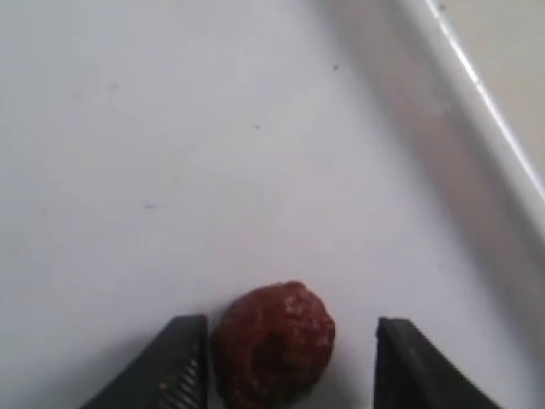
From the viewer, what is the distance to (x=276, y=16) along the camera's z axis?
126mm

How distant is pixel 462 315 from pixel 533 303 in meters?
0.016

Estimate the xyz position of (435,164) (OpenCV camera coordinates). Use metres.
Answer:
(0.036, -0.009, 0.129)

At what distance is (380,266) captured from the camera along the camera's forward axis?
0.130m

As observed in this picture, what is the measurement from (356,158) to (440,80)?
0.024 metres

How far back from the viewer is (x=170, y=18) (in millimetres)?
124

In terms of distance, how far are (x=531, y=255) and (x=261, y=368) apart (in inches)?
2.51

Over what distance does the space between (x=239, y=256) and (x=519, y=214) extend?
61 millimetres

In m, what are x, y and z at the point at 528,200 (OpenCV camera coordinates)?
(0.055, -0.001, 0.126)

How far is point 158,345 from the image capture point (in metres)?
0.101

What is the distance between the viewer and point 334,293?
0.424 feet

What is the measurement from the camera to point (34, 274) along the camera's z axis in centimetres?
12.4

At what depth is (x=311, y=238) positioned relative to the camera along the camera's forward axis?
0.421ft

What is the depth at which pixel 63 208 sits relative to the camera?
12.4cm

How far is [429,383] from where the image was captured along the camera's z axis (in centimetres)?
8.9

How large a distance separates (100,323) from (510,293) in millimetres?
89

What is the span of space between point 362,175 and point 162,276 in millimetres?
48

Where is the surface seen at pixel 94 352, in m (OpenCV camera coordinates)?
(-0.037, 0.031, 0.126)
